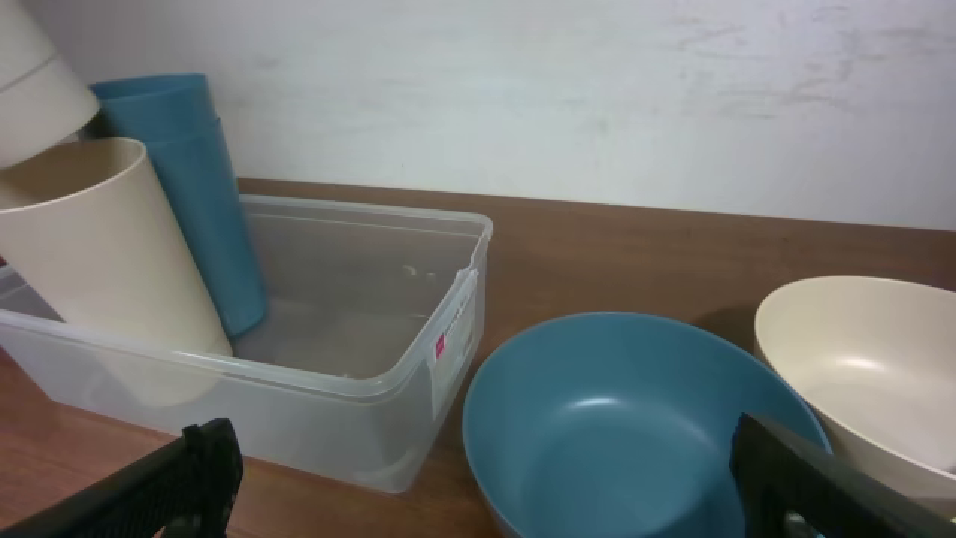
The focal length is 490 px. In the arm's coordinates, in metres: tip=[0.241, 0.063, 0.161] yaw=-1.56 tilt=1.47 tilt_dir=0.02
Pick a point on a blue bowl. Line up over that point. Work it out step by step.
Blue bowl: at (608, 398)
Going straight down, the gripper lands: below the image
Error right in the image ≈ 0.077 m
Error up in the image ≈ 0.162 m
Image right, in the arm's axes = (cos(yaw), sin(yaw)) = (cos(-1.56), sin(-1.56)) = (0.011, -1.000)
Image up, in the arm's axes = (-sin(yaw), cos(yaw)) = (1.000, 0.011)
Move = error right · image right + error up · image up = 0.077 · (0.011, -1.000) + 0.162 · (1.000, 0.011) = (0.163, -0.075) m
Target = tip + move = (0.241, 0.063) + (0.163, -0.075) = (0.404, -0.012) m
Distance to move = √(0.163² + (-0.075)²) = 0.179 m
Lined up already (within 0.02 m)? 0.179 ≥ 0.02, so no
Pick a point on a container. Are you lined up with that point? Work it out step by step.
Container: at (333, 395)
Going straight down, the gripper lands: below the image
Error right in the image ≈ -0.070 m
Error up in the image ≈ 0.098 m
Image right, in the arm's axes = (cos(yaw), sin(yaw)) = (cos(-1.56), sin(-1.56)) = (0.011, -1.000)
Image up, in the arm's axes = (-sin(yaw), cos(yaw)) = (1.000, 0.011)
Move = error right · image right + error up · image up = -0.070 · (0.011, -1.000) + 0.098 · (1.000, 0.011) = (0.097, 0.071) m
Target = tip + move = (0.241, 0.063) + (0.097, 0.071) = (0.338, 0.134) m
Distance to move = √(0.097² + 0.071²) = 0.120 m
Lined up (within 0.02 m)? 0.120 ≥ 0.02, so no
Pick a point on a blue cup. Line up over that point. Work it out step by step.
Blue cup: at (157, 111)
Going straight down, the gripper lands: below the image
Error right in the image ≈ -0.201 m
Error up in the image ≈ 0.246 m
Image right, in the arm's axes = (cos(yaw), sin(yaw)) = (cos(-1.56), sin(-1.56)) = (0.011, -1.000)
Image up, in the arm's axes = (-sin(yaw), cos(yaw)) = (1.000, 0.011)
Move = error right · image right + error up · image up = -0.201 · (0.011, -1.000) + 0.246 · (1.000, 0.011) = (0.244, 0.204) m
Target = tip + move = (0.241, 0.063) + (0.244, 0.204) = (0.485, 0.267) m
Distance to move = √(0.244² + 0.204²) = 0.318 m
Lined up already (within 0.02 m)? 0.318 ≥ 0.02, so no
